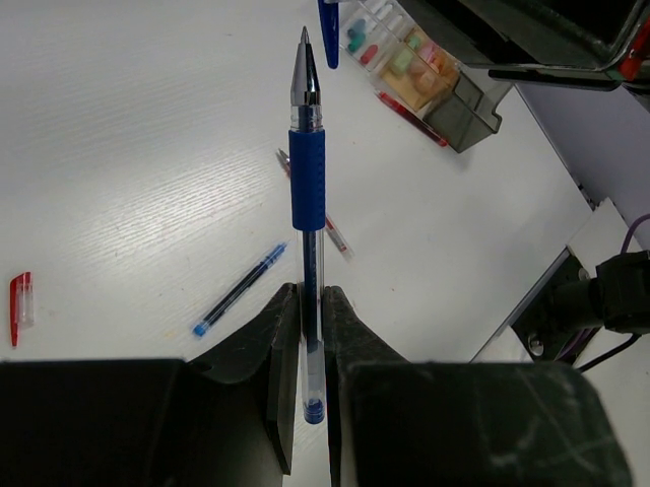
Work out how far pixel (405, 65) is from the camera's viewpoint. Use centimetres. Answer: 50.0 cm.
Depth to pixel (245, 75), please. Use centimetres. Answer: 42.0 cm or so.
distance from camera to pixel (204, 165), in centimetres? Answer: 37.0 cm or so.
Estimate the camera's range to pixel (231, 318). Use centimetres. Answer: Approximately 34.3 cm.
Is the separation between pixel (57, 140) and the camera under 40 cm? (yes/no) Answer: yes
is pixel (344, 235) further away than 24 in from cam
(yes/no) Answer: no
